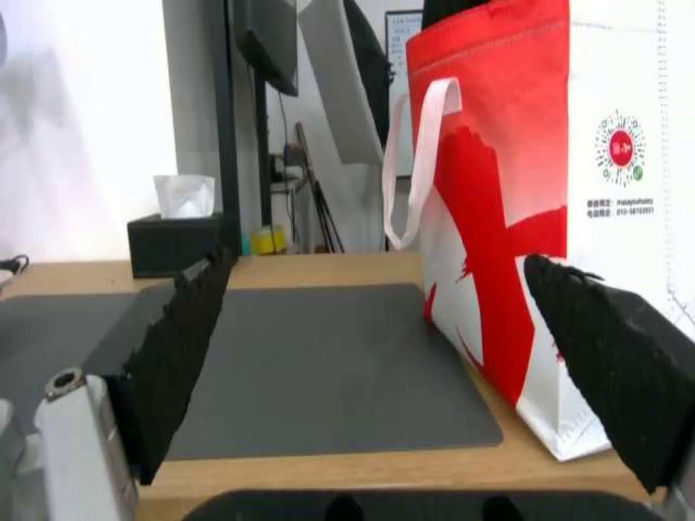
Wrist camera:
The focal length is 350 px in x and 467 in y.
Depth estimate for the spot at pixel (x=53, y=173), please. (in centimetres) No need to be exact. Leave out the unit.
85

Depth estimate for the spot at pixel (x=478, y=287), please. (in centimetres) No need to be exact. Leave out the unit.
33

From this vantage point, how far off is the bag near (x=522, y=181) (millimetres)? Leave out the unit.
282

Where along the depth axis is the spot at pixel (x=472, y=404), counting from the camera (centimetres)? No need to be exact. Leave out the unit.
36

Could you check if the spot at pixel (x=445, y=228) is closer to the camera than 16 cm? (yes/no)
no

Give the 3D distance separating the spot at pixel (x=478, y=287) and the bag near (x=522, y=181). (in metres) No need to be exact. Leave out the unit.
0.08

